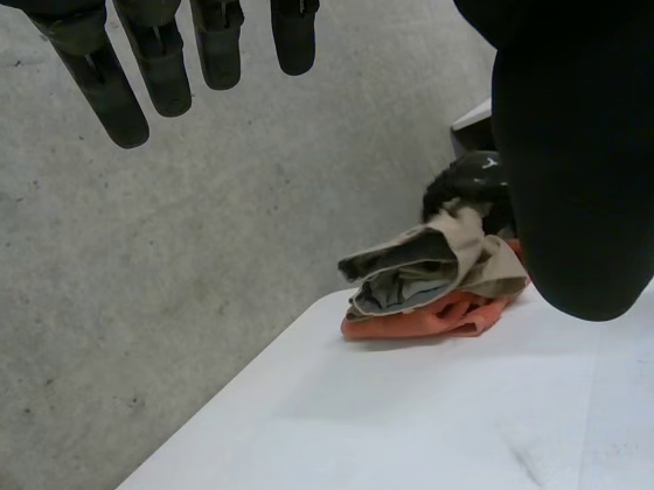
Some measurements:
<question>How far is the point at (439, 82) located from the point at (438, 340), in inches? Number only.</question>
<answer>53.9</answer>
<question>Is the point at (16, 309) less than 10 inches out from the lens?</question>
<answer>No.</answer>
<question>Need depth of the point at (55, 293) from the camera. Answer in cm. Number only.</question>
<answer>58.6</answer>
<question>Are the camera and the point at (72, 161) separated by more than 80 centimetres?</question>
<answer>No.</answer>
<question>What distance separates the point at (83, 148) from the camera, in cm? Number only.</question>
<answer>65.6</answer>
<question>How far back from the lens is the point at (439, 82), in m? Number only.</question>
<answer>1.702</answer>
